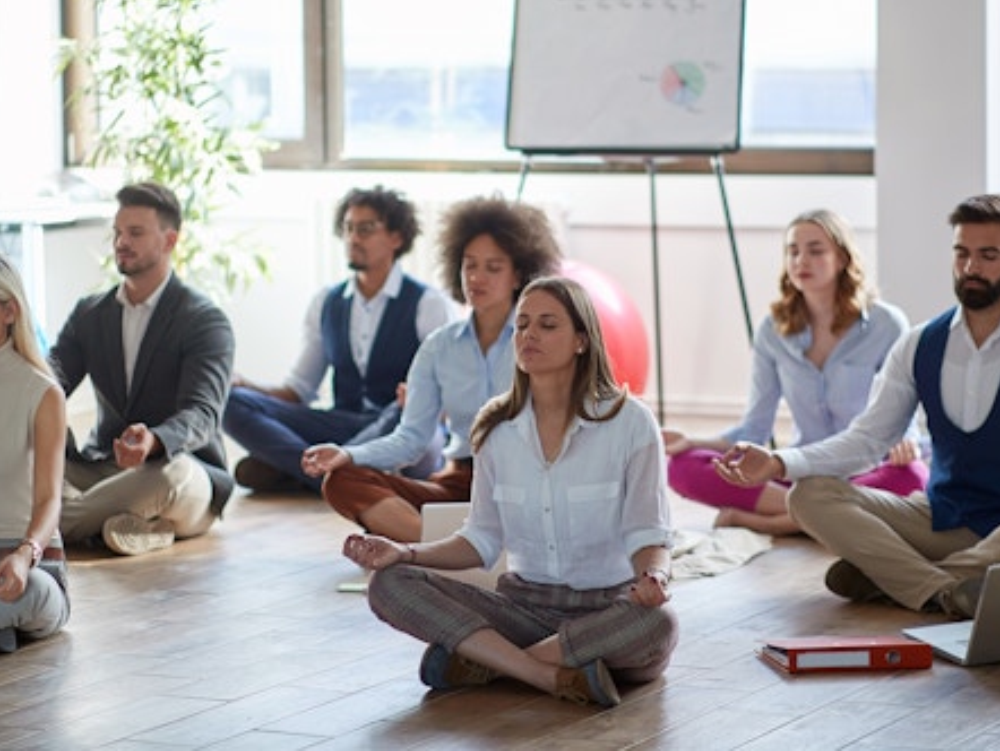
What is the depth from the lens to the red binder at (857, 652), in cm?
421.1
